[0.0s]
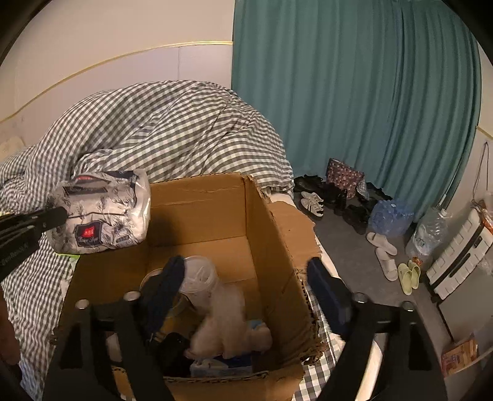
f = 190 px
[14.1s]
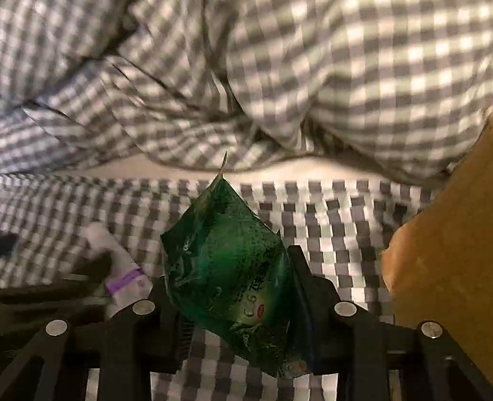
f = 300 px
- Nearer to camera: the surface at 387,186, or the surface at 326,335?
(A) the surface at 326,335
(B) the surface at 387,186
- (A) the surface at 326,335
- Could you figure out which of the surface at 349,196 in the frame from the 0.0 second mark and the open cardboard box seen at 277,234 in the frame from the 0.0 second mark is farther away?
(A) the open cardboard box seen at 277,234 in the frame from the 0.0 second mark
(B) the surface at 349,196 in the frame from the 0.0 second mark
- (B) the surface at 349,196 in the frame from the 0.0 second mark
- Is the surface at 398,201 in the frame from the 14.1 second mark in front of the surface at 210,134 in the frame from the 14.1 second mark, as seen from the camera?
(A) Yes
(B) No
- (A) Yes
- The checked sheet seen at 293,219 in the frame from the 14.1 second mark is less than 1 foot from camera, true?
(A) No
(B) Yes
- (B) Yes
